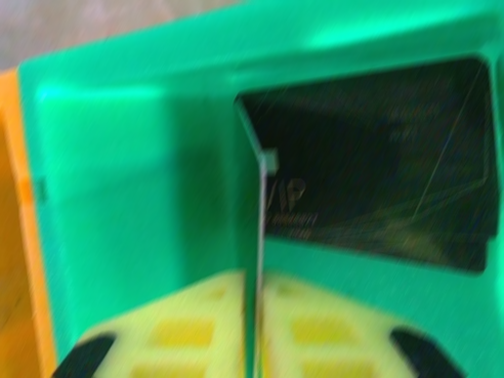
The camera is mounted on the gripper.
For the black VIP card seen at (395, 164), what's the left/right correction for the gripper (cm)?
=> right: 4.6 cm
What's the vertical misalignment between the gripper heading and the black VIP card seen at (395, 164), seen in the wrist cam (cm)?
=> up: 1.0 cm
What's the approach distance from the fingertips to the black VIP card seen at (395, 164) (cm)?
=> about 4.2 cm
